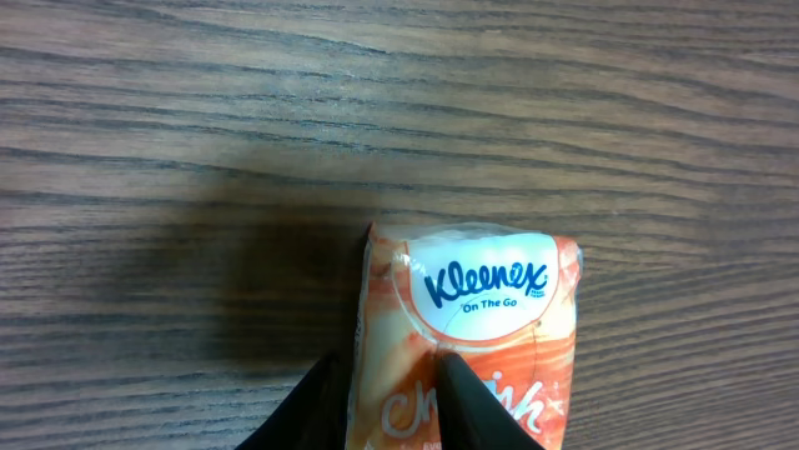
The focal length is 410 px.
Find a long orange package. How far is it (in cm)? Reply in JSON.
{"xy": [470, 286], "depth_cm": 9.1}
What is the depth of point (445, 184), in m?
0.12
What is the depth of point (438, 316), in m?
0.09
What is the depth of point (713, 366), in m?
0.14
